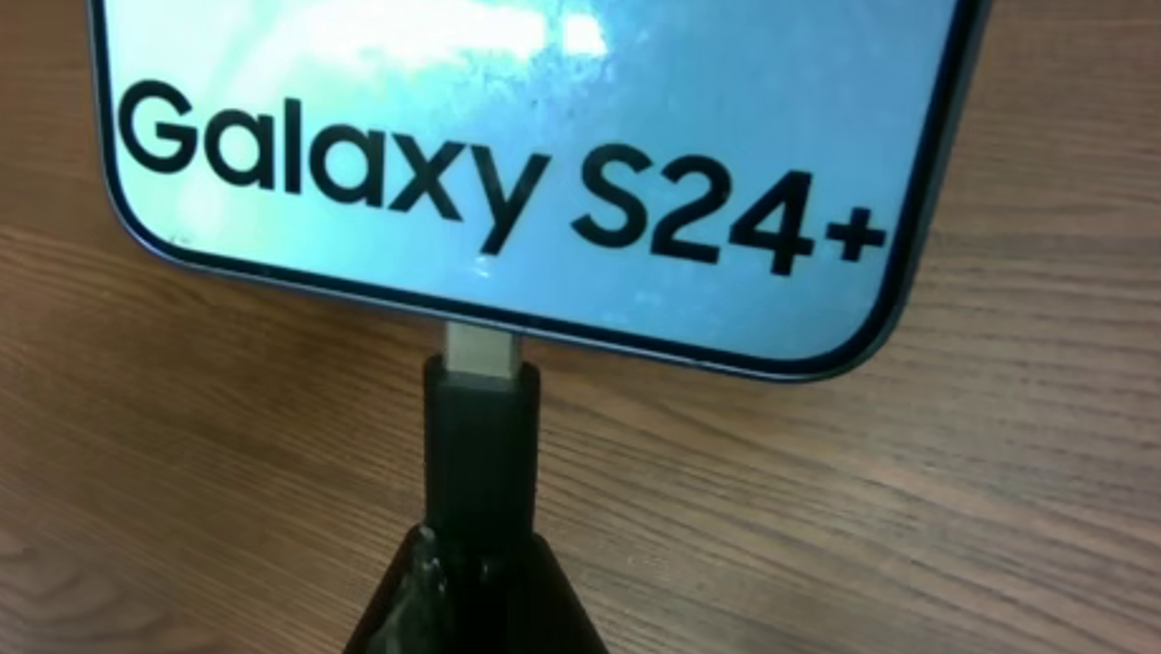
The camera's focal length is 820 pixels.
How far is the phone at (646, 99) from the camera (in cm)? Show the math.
Actual span ~ 7.7 cm
Edge pixels: (99, 99), (960, 99)
Span in the image = 960 - 99 = 861 px
Distance = focal length * actual span / span in the image = 820 * 7.7 / 861 = 7.3 cm
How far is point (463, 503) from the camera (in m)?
0.086
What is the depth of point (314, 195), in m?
0.078
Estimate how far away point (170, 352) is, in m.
0.446
